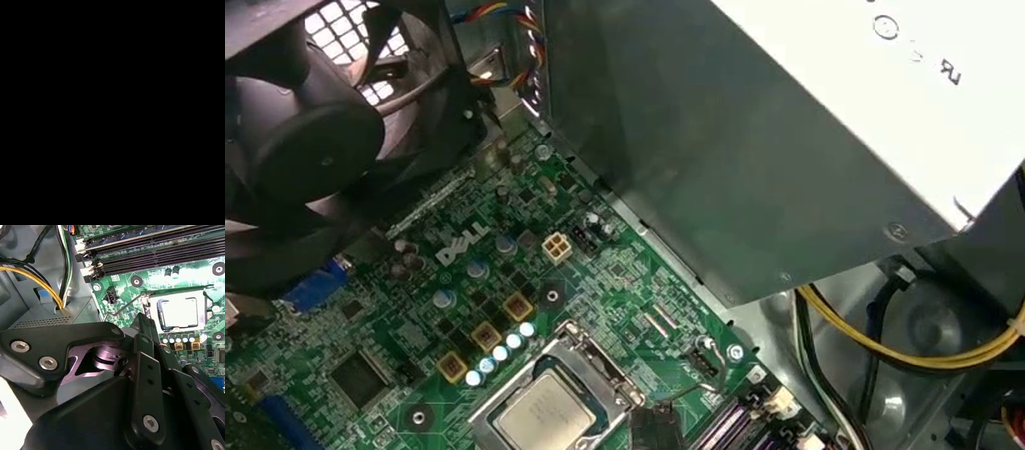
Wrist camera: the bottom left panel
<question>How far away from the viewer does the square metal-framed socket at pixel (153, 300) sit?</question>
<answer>0.197 m.</answer>
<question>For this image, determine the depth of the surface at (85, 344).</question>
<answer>0.095 m.</answer>
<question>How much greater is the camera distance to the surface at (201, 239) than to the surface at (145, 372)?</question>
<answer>0.068 m.</answer>
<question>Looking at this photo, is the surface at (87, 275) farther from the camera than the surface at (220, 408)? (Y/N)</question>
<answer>Y.</answer>
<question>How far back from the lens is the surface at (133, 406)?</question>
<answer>0.067 m.</answer>
